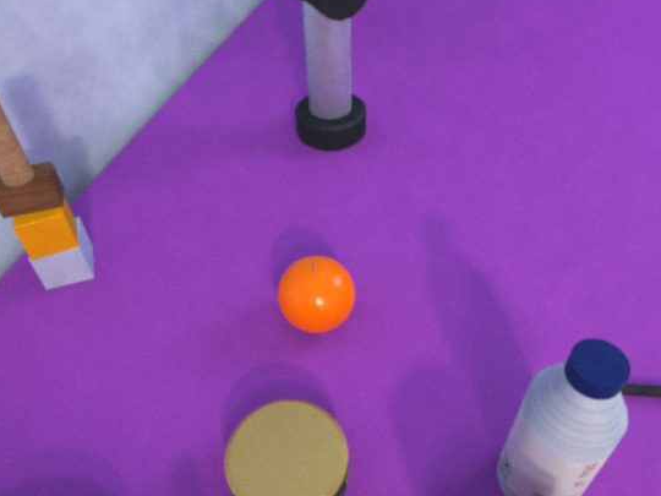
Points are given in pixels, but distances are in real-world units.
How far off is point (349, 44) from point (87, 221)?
1.088ft

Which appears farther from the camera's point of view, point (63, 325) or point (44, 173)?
point (63, 325)

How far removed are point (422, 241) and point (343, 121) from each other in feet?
0.582

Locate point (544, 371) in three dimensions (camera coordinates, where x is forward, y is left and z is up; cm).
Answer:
(35.5, -12.7, -7.4)

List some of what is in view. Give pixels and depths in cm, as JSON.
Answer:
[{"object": "can", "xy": [287, 465], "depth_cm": 39.9}, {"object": "cube", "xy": [47, 232], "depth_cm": 50.9}, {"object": "block", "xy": [27, 194], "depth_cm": 49.1}]

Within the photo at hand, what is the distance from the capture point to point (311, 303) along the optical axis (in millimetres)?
473

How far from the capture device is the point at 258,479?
39.3 centimetres

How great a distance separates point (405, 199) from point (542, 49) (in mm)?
377

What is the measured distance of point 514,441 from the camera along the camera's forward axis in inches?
14.90

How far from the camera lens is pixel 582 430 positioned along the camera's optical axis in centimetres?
32.5

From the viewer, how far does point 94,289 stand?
1.823 ft

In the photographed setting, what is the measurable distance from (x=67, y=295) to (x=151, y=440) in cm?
17.9

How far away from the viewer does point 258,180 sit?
657 mm

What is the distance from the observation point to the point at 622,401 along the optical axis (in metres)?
0.331

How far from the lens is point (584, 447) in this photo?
0.328m

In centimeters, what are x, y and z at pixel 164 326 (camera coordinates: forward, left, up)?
(52.4, 14.6, -6.9)

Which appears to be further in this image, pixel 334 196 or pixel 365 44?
pixel 365 44

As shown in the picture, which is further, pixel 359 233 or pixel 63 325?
pixel 359 233
